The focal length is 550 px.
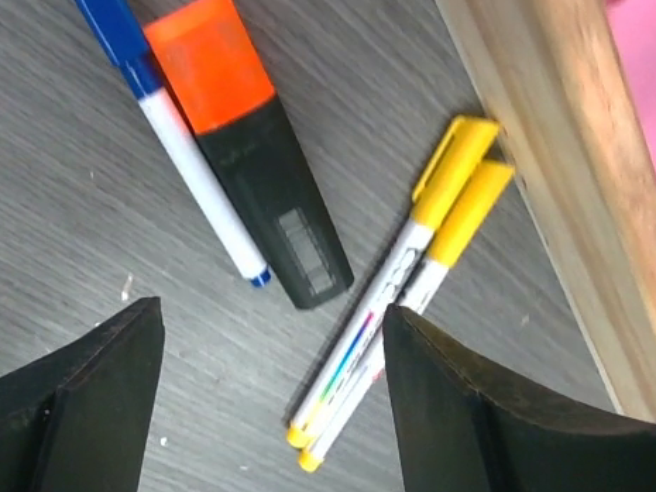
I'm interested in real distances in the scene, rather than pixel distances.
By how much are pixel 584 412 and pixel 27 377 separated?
0.281ft

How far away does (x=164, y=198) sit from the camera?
0.17 m

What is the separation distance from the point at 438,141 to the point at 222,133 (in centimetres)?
7.9

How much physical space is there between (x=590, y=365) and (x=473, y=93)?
142 millimetres

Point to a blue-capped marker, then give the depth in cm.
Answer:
(110,16), 14.2 cm

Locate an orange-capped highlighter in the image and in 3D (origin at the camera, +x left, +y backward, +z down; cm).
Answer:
[209,58], at (3.3, -15.0, -5.2)

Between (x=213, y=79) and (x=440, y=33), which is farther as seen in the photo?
(x=440, y=33)

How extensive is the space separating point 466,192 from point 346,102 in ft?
0.18

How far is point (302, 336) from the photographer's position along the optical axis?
0.686ft

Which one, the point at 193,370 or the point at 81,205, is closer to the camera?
the point at 81,205

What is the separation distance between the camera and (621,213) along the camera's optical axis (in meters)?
0.17

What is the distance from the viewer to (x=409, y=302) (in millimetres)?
207

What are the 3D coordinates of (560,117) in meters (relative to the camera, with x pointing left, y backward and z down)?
(-0.063, -0.156, -0.035)

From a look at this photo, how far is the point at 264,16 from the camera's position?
6.49 inches

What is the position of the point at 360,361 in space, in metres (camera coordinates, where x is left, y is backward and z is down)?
(-0.012, -0.210, 0.044)

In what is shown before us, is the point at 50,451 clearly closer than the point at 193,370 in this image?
Yes

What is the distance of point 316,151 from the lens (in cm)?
18.5

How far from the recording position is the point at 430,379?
95 mm

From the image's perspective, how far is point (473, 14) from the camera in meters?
0.16
